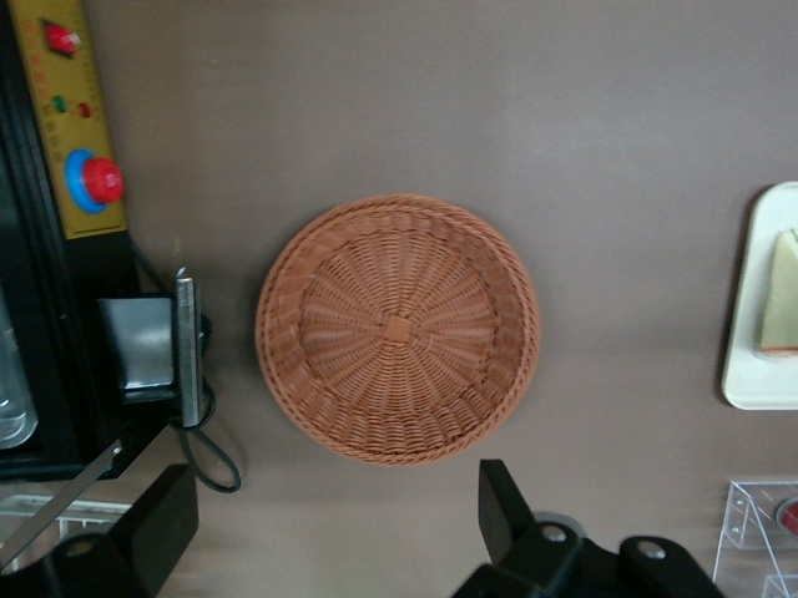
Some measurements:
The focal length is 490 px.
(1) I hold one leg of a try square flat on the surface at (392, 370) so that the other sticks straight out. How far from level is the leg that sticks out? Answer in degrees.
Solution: ~86 deg
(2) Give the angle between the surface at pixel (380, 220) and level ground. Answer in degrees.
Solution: ~52 deg
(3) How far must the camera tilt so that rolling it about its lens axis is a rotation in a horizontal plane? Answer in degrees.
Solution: ~14 deg
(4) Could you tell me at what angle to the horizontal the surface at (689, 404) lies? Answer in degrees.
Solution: ~0 deg
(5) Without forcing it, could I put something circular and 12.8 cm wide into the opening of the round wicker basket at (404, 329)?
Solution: yes
